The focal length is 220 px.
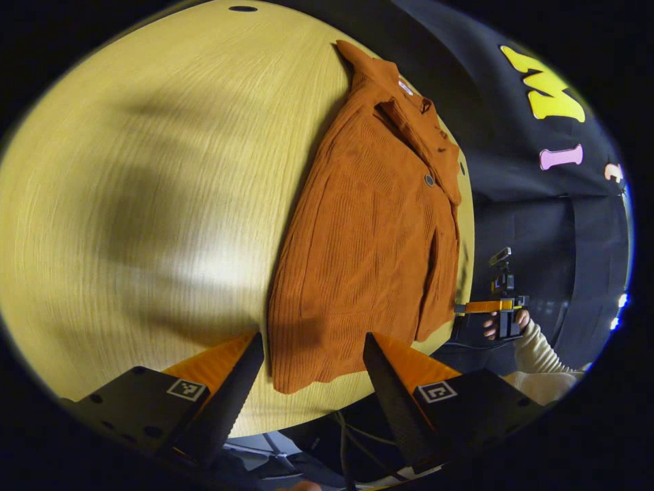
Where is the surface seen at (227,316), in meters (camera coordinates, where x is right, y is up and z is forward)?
(-0.071, -0.057, 0.136)

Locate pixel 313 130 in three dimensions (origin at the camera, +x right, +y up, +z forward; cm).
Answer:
(-1.2, 12.7, 18.5)

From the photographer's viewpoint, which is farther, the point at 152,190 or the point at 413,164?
the point at 413,164

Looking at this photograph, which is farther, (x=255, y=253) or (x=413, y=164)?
(x=413, y=164)

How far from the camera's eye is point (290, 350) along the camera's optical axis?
0.154 metres

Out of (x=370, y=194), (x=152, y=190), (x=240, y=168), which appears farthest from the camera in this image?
(x=370, y=194)

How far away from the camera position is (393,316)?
0.844 ft

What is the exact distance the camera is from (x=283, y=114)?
16.3 centimetres

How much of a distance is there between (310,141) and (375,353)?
0.203 metres

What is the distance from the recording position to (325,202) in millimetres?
179

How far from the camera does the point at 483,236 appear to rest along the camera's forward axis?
2.901 ft

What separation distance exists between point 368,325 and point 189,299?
7.15 inches

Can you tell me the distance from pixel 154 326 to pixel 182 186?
0.355ft

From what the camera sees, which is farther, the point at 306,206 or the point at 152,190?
the point at 306,206

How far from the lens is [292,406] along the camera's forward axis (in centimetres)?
17.0

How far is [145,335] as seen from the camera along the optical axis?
9.5cm

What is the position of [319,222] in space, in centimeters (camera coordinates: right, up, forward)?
(-0.6, 2.1, 17.5)

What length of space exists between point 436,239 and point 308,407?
1.091 ft

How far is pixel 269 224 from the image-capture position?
0.159m

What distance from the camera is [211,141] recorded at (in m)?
0.125

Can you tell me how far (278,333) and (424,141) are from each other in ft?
1.204

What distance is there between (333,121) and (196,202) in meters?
0.172

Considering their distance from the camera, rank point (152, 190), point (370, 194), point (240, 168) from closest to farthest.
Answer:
point (152, 190) → point (240, 168) → point (370, 194)
